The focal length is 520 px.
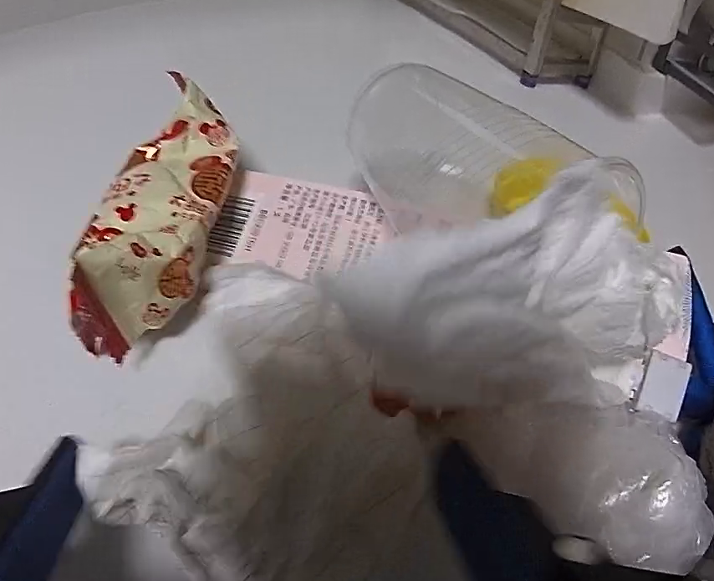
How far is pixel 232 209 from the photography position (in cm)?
18.3

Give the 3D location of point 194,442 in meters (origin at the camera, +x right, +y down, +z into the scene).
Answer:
(-0.043, 0.041, 0.129)

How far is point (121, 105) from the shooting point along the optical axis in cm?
24.3

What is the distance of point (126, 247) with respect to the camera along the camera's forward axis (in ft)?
0.415

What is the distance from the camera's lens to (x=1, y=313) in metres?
0.146

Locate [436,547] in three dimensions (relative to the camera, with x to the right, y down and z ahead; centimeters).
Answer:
(2.4, 6.8, 12.6)

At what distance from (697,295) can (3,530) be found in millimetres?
208

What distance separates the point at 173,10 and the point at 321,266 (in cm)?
31.4

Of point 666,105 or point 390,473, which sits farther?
point 666,105

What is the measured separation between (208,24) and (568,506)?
0.372 meters

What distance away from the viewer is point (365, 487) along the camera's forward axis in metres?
0.127

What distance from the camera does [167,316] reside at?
0.143m

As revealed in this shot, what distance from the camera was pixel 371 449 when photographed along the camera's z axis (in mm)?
130

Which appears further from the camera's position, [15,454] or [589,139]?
[589,139]

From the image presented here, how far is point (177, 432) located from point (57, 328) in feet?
0.189

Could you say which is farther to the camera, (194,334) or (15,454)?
(194,334)

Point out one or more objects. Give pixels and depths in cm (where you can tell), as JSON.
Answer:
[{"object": "clear cup", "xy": [446, 150]}, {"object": "white crumpled tissue", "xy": [497, 284]}, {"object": "printed snack wrapper", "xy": [162, 225], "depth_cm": 14.5}, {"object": "pink receipt", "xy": [304, 225], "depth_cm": 18.0}, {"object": "checked crumpled paper", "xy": [288, 468], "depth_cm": 12.3}, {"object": "clear plastic bag ball", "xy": [630, 501]}]

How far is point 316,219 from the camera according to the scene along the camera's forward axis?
0.596 feet
